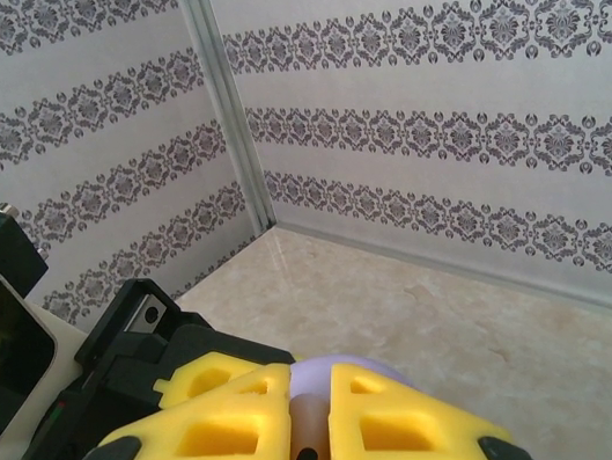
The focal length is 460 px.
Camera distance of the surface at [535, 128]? roughly 532 millimetres
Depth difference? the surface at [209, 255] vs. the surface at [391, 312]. roughly 275 millimetres
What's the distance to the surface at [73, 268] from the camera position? roughly 727 millimetres
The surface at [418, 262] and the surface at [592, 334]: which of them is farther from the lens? the surface at [418, 262]
